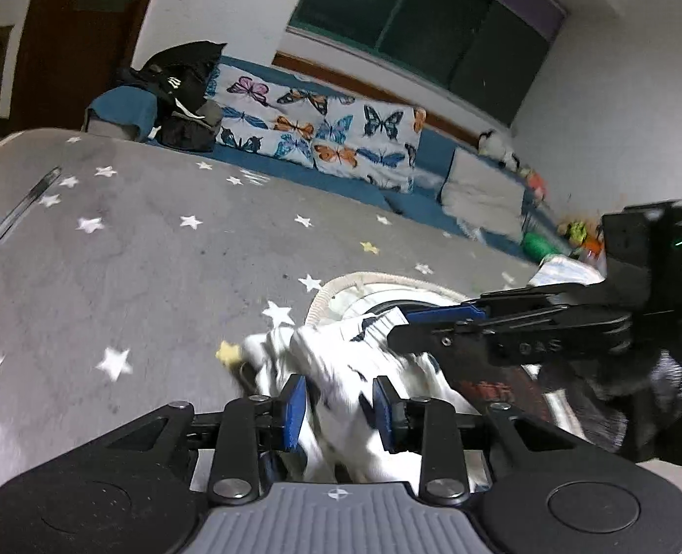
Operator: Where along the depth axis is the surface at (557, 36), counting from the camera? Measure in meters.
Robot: 2.17
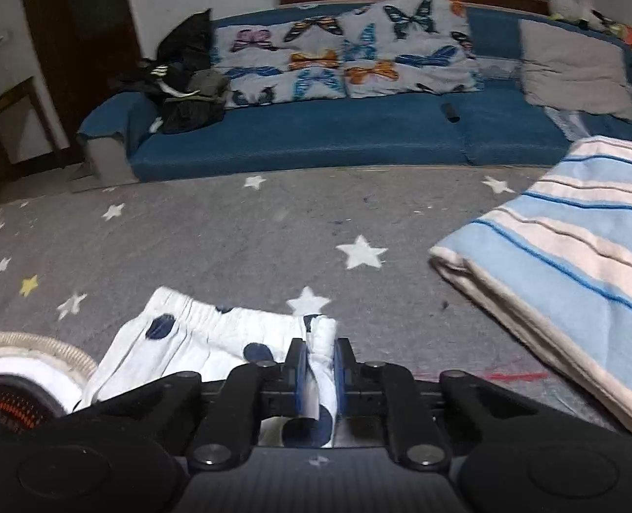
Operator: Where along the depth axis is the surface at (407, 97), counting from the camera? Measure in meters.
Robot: 1.27
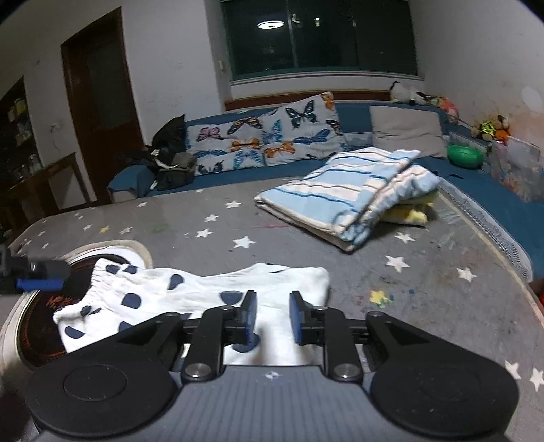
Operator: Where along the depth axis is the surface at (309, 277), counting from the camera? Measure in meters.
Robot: 0.22
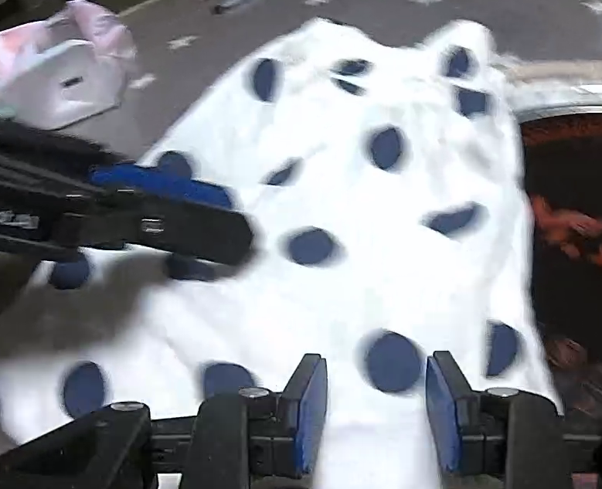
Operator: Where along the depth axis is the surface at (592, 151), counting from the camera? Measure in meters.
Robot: 0.25
